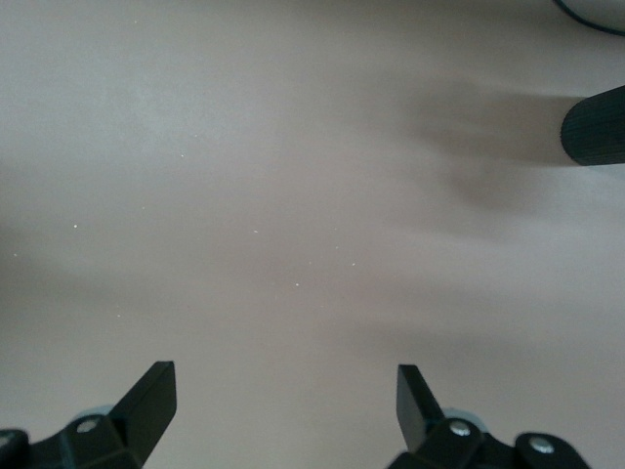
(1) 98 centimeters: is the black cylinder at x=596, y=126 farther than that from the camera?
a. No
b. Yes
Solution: a.
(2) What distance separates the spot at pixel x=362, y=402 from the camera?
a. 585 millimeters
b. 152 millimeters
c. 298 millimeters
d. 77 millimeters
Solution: a.
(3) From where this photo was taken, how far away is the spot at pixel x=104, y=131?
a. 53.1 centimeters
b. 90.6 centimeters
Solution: a.
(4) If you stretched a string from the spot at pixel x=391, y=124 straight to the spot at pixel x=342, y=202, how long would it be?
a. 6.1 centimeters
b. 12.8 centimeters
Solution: b.
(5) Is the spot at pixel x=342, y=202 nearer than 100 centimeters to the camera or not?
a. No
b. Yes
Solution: b.
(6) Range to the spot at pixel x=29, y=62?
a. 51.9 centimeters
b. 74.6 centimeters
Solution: a.
